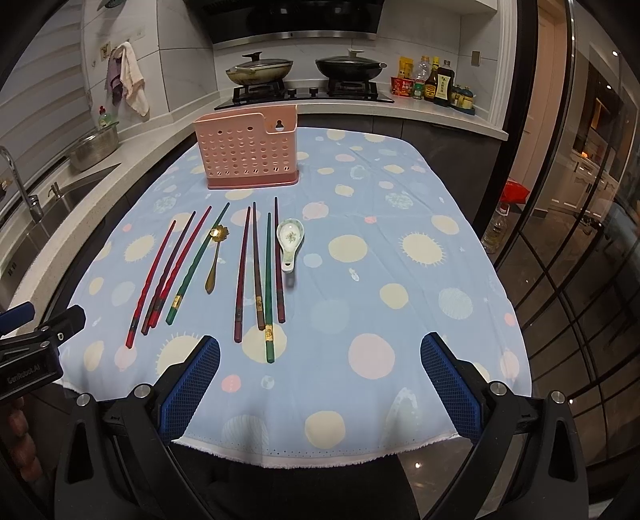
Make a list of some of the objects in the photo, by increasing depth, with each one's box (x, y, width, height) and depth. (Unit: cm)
- red chopstick: [234, 206, 17, 137]; 24.3 cm
- green chopstick: [166, 202, 64, 123]; 25.0 cm
- red chopstick: [150, 206, 62, 121]; 25.2 cm
- green chopstick: [264, 212, 11, 151]; 27.1 cm
- gold metal spoon: [205, 225, 24, 69]; 33.8 cm
- white ceramic spoon: [276, 219, 28, 54]; 34.1 cm
- pink plastic utensil basket: [194, 104, 105, 85]; 38.3 cm
- black wok with lid: [226, 52, 67, 34]; 78.1 cm
- black wok with lid: [316, 50, 71, 32]; 78.8 cm
- dark sauce bottle: [433, 60, 21, 46]; 82.6 cm
- black gas stove: [215, 80, 179, 30]; 90.7 cm

